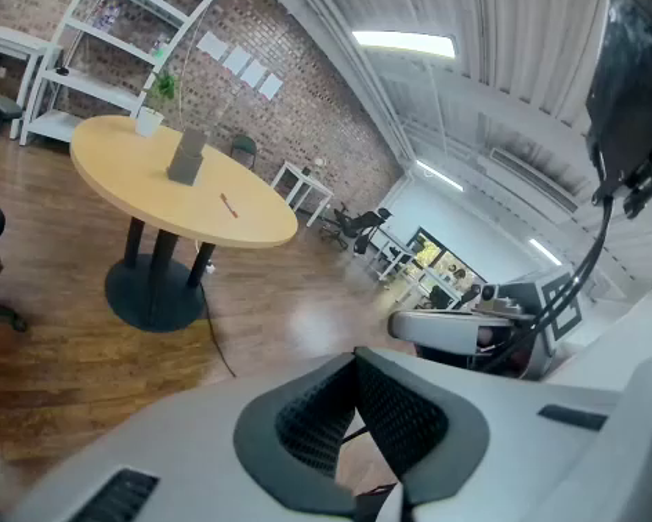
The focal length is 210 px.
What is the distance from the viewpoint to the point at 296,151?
3059mm

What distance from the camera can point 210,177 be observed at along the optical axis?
0.760m

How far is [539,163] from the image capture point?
1.726 meters

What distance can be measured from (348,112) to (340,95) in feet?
1.196

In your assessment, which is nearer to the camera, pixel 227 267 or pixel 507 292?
pixel 507 292

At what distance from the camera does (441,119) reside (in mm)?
2145

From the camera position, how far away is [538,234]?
114.47 inches

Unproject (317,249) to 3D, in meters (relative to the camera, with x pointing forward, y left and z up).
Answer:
(2.999, 0.132, 0.169)

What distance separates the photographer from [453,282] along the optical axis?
3533 mm

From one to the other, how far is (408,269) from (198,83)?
494.3cm

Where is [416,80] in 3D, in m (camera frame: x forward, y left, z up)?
(2.015, -1.121, 2.374)

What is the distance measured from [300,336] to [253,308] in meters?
0.376

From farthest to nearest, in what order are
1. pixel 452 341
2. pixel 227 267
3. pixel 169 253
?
pixel 227 267
pixel 169 253
pixel 452 341

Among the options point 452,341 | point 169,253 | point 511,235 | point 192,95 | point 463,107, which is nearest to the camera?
point 452,341

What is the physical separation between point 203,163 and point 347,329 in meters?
1.647

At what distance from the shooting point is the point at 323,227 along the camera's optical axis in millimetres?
4083

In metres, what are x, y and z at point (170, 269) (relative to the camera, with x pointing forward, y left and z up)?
(1.162, 0.965, -0.062)

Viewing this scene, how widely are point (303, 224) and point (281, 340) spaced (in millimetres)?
2498

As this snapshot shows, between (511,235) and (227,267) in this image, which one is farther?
(511,235)

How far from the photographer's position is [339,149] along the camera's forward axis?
3527 millimetres

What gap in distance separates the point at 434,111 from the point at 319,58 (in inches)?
74.76

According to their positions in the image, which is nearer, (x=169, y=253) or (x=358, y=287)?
(x=169, y=253)

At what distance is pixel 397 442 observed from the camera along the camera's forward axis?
7.0 centimetres
